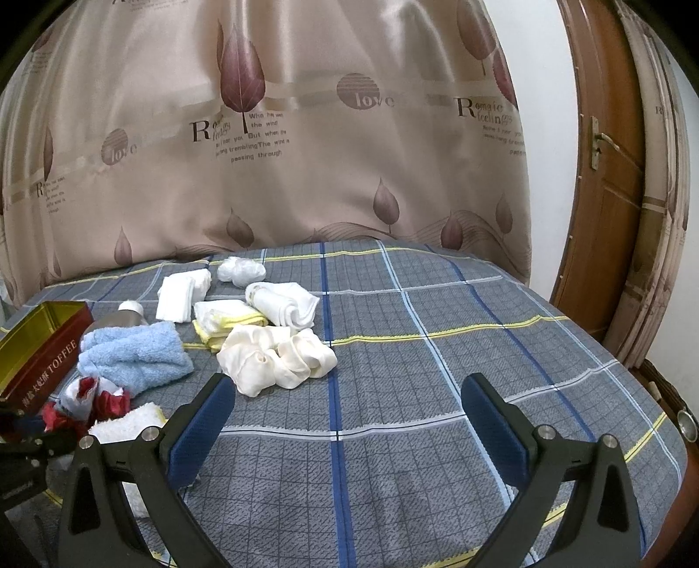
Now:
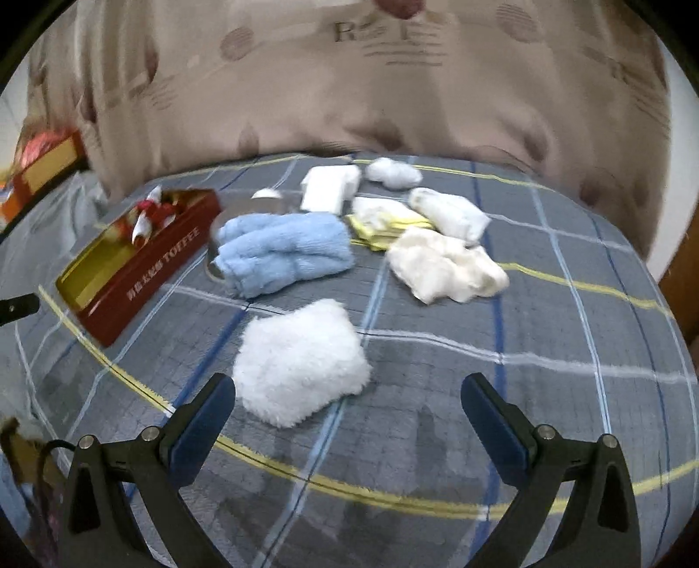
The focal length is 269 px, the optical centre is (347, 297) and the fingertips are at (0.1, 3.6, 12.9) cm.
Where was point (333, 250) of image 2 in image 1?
[169, 357]
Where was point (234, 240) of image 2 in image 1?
[88, 350]
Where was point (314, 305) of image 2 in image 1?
[138, 409]
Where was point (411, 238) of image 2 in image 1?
[234, 337]
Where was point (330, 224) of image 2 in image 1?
[165, 333]
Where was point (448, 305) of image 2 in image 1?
[278, 393]
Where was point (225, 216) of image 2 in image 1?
[89, 329]
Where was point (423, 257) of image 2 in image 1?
[241, 354]
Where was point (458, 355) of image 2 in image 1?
[286, 441]
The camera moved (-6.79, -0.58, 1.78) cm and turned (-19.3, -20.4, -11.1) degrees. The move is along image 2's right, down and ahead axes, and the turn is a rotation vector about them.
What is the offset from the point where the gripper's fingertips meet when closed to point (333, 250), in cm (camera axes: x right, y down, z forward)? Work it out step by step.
In image 1: (169, 357)
Lens distortion: too large to triangulate
Depth by eye ≈ 22.1 cm
Right of the camera = (x − centre x) × depth / focal length = (333 − 347) × 22.1 / 269 = -1.2 cm
Down from the camera = (y − centre y) × depth / focal length = (250 − 297) × 22.1 / 269 = -3.9 cm
Offset = (right, down, depth) − fingertips = (-1.2, -3.9, 22.1) − (0.1, 3.6, 12.9) = (-1.3, -7.5, 9.2) cm
Between the fingers? no
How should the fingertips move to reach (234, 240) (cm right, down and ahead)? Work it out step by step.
In image 1: (88, 350)
Lens distortion: too large to triangulate
Depth by eye ≈ 19.7 cm
Right of the camera ≈ -9.0 cm
Down from the camera ≈ -4.5 cm
Offset = (right, down, depth) − fingertips = (-9.0, -4.5, 19.7) − (0.1, 3.6, 12.9) = (-9.1, -8.1, 6.8) cm
Between the fingers? no
